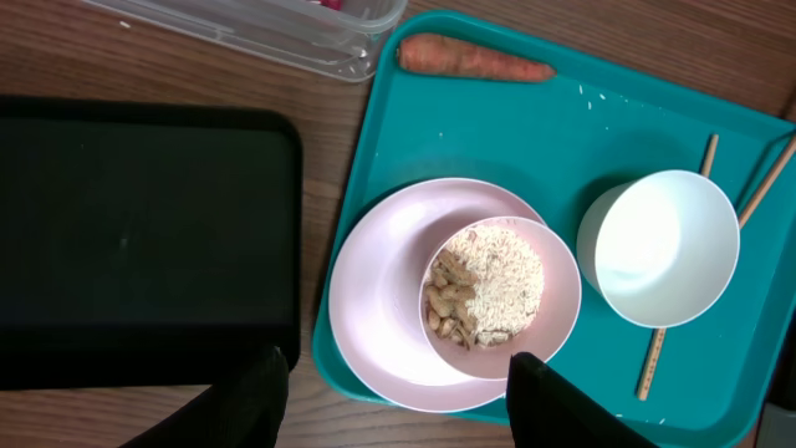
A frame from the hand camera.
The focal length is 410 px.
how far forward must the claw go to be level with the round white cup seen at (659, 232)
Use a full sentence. For the fingertips to be even with the round white cup seen at (659, 232), the arm must advance 23.2 cm.
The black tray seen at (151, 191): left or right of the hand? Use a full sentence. Relative to the end effector, the black tray seen at (151, 191) falls on the left.
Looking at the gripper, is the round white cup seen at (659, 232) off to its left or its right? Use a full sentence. Relative to my fingers, the round white cup seen at (659, 232) is on my right.
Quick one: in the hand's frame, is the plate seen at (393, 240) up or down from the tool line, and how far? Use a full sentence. The up/down move of the end effector in its own frame that lines it up with the plate seen at (393, 240) is 7.3 cm down.
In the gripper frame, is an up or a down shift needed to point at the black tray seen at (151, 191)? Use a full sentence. In the gripper's frame, the vertical direction toward the black tray seen at (151, 191) is down.
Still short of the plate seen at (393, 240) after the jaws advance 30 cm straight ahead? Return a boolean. false
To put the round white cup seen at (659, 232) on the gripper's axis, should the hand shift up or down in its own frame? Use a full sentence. In the gripper frame, the vertical direction toward the round white cup seen at (659, 232) is down.
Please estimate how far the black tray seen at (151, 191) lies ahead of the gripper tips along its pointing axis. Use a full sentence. The approach depth from the fingertips to the black tray seen at (151, 191) is about 20.0 cm.
